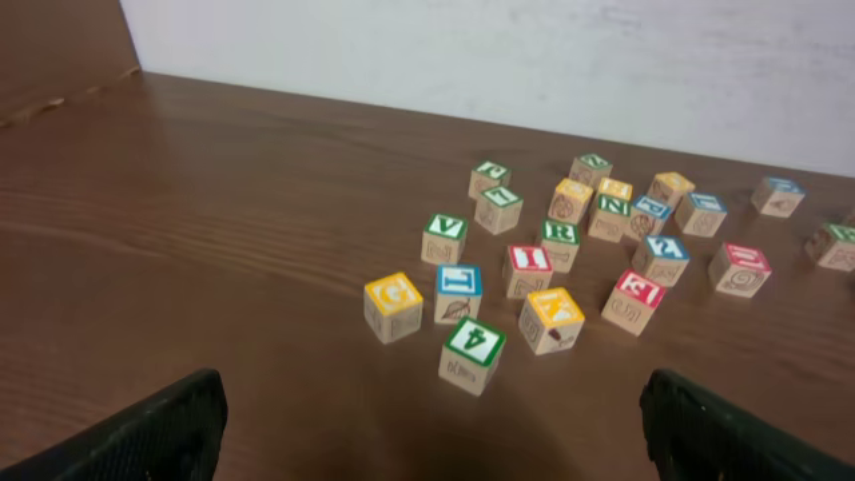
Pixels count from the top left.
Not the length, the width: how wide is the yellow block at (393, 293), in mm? 29 mm
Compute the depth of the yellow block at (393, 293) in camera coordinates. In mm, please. 287 mm
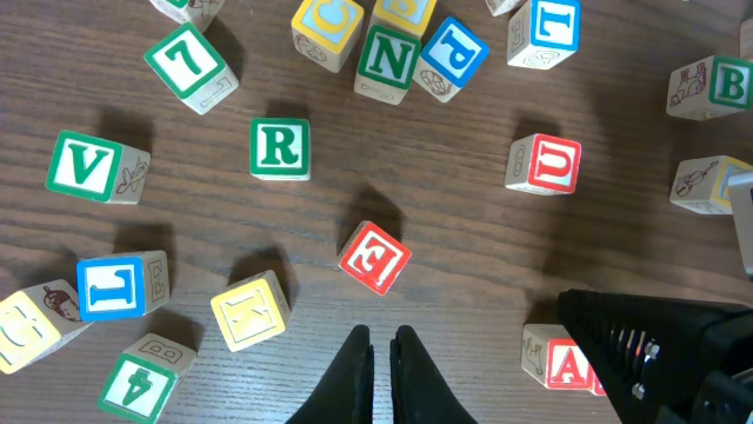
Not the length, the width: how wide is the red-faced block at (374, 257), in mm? 32 mm
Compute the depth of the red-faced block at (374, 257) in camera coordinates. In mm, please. 204 mm
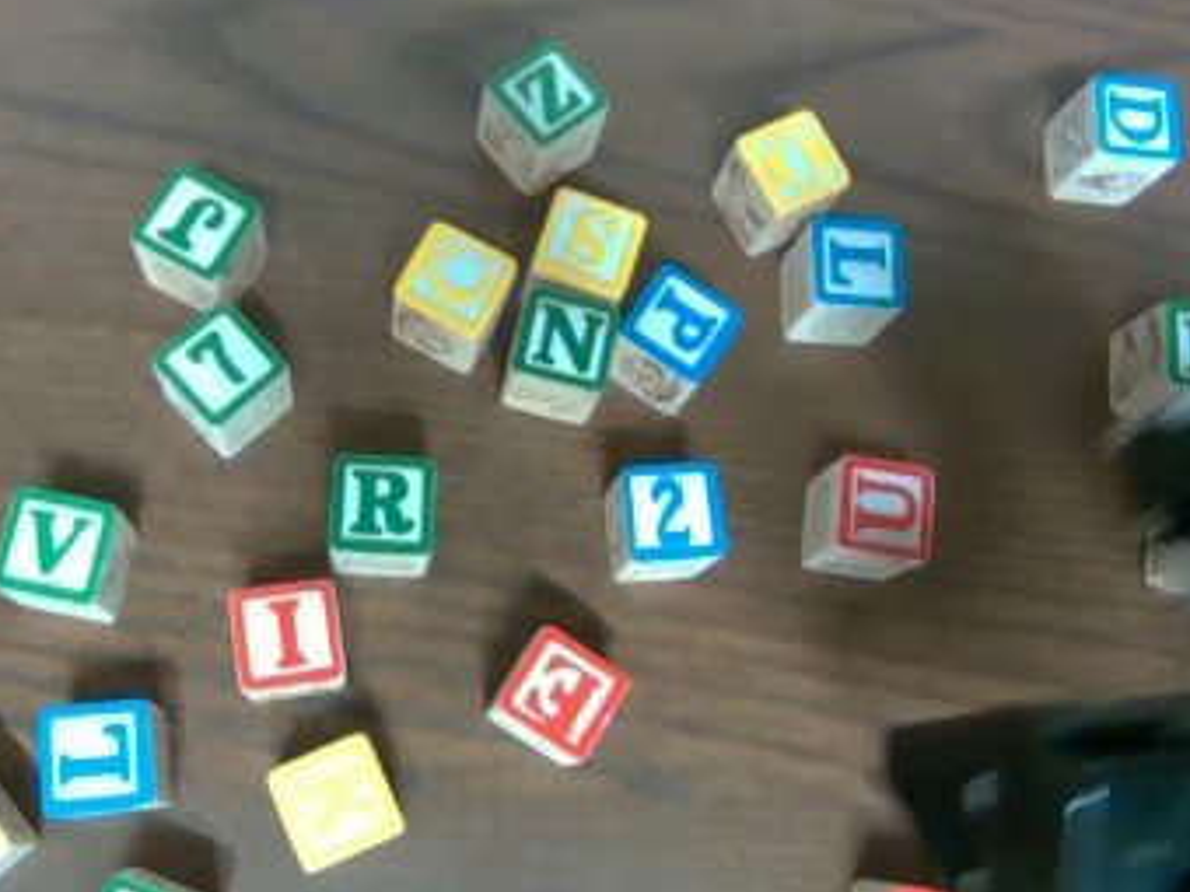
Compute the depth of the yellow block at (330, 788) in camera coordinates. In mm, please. 317 mm
